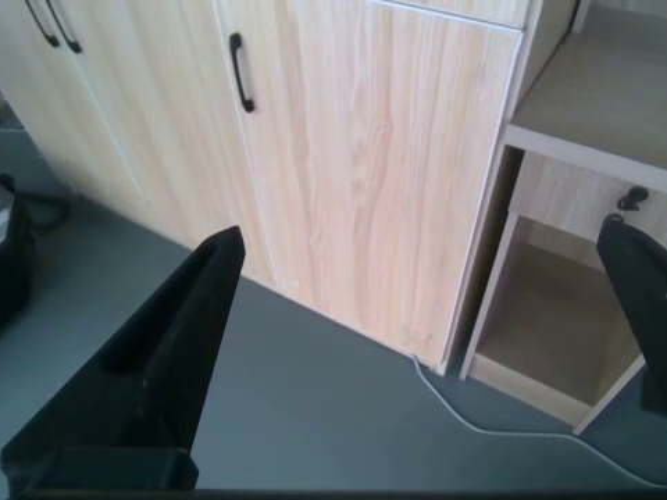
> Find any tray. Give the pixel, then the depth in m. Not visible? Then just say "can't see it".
can't see it
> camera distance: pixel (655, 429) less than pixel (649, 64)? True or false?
False.
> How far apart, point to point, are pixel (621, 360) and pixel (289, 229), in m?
0.69 m.
